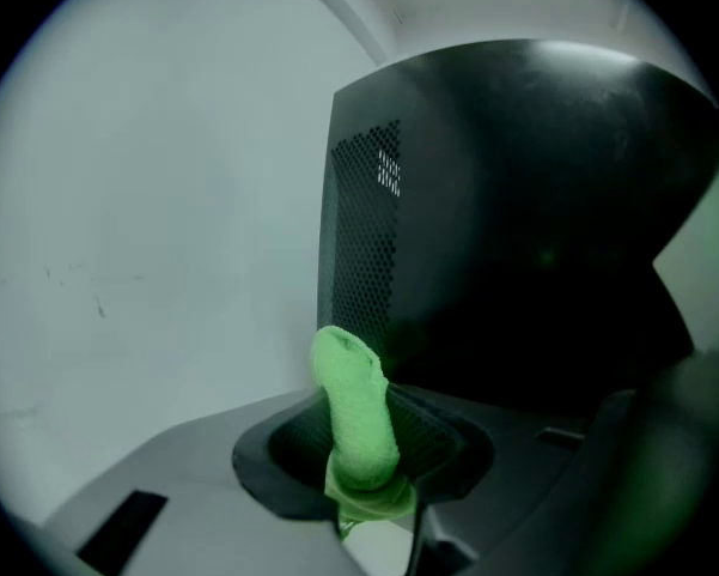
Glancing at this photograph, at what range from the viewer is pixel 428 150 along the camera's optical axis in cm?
9.0

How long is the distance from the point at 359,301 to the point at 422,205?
0.076m

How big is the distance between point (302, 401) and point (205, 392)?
0.265m

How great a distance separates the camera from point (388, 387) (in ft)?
0.312

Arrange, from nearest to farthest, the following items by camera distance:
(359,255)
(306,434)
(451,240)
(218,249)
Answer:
(306,434), (451,240), (359,255), (218,249)

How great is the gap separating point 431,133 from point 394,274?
9.2cm

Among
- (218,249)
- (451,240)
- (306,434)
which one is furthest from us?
(218,249)

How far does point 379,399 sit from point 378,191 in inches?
5.08

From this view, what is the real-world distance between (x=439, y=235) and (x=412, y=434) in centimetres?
10.3

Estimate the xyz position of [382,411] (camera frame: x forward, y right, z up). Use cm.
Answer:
(8.7, 1.3, -6.8)

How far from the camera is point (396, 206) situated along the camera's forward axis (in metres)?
0.106

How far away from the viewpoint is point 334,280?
0.482 ft

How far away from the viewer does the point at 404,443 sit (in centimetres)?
7.6

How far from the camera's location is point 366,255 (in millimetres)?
123

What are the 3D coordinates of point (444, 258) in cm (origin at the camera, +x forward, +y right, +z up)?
(9.1, 4.5, 1.6)

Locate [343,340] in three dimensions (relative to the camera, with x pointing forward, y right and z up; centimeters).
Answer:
(11.1, -1.0, -3.3)

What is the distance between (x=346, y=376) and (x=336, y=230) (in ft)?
0.352

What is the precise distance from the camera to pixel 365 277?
126 millimetres

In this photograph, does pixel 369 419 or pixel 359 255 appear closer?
pixel 369 419

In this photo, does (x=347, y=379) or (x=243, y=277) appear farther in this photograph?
(x=243, y=277)

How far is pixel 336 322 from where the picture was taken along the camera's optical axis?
0.148 metres

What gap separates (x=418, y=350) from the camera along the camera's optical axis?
0.104 m

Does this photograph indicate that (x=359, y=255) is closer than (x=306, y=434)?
No
